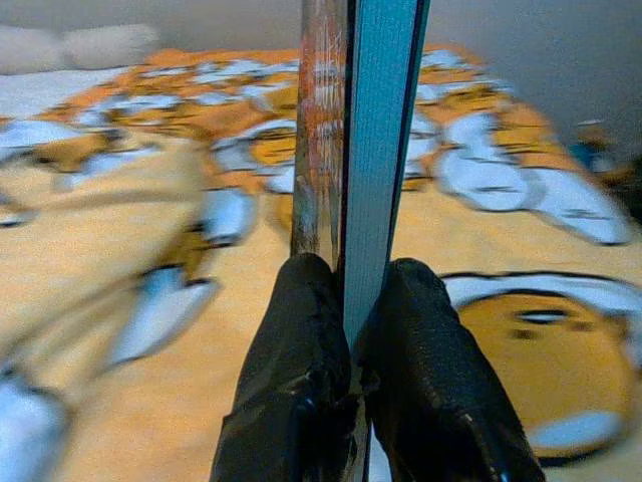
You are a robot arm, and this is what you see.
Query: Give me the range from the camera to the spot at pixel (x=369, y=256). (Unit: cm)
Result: ~7.5 cm
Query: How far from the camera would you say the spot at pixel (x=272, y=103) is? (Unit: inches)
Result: ~28.7 in
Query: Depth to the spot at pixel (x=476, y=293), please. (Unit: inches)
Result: ~11.5 in
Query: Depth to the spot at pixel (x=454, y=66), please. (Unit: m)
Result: ~0.912 m
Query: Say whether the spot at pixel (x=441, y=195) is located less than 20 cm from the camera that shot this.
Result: no
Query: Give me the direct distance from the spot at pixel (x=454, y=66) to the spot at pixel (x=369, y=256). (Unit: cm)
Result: ~97.0 cm
